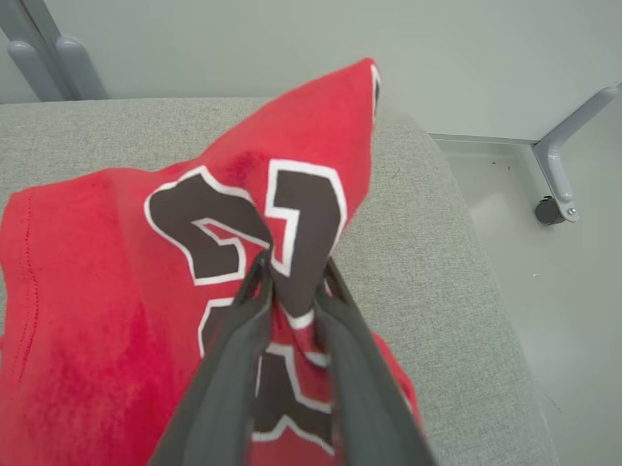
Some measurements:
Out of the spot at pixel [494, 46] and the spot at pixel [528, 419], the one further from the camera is the spot at pixel [494, 46].
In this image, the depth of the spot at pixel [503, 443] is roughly 213 mm.
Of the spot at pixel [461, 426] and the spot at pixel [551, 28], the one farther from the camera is the spot at pixel [551, 28].
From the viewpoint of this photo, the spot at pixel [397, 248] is 255 mm away.
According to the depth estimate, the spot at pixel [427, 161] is 319 mm from the camera.
